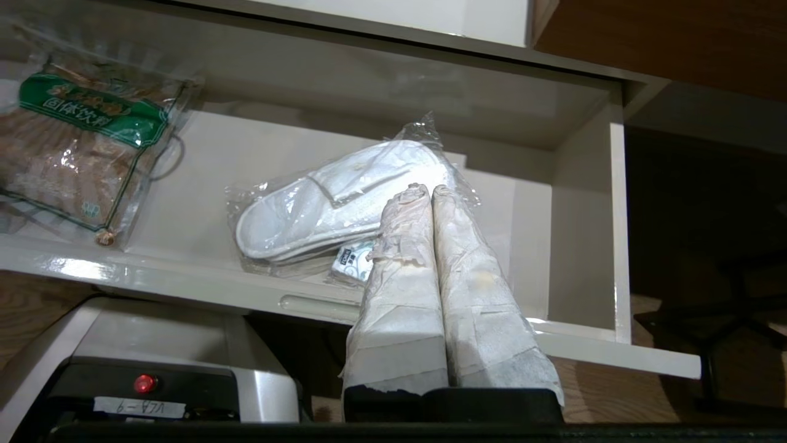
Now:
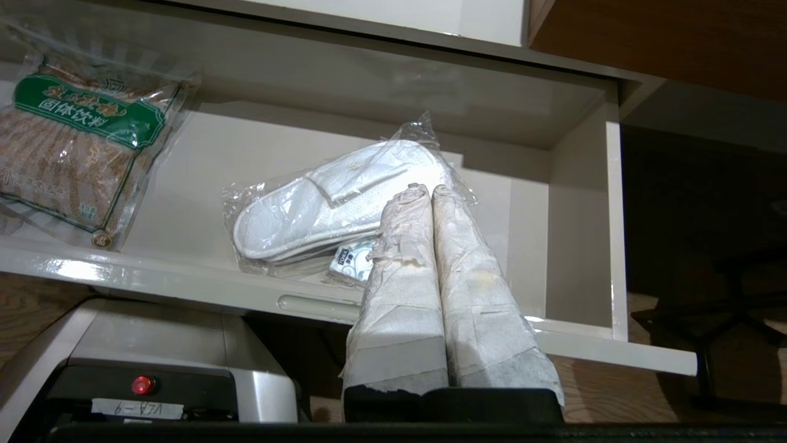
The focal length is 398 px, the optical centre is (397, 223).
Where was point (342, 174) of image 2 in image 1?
[344, 174]
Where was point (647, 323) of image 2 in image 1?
[650, 325]
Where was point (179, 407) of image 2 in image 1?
[181, 406]
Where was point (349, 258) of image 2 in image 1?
[351, 258]
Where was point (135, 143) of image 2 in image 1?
[139, 142]
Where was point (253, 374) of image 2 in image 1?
[255, 373]
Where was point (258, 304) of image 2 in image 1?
[260, 304]
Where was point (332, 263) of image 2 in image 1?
[335, 263]
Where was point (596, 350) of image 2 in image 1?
[599, 352]
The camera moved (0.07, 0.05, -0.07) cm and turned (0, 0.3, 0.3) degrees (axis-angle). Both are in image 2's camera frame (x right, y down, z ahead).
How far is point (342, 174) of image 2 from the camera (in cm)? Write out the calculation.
In image 1: (344, 174)
Lens distortion: small
Without the rotation = (344, 174) rotated by (0, -0.3, -0.3) degrees = (342, 174)
Disparity in x = 342 - 342 = 0 px, too small to triangulate
Estimated depth: about 46.7 cm
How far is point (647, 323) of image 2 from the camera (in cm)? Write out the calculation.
In image 1: (650, 325)
Lens distortion: small
Without the rotation = (650, 325) rotated by (0, -0.3, -0.3) degrees = (648, 323)
Disparity in x = 648 - 647 = 1 px, too small to triangulate
Estimated depth: about 90.1 cm
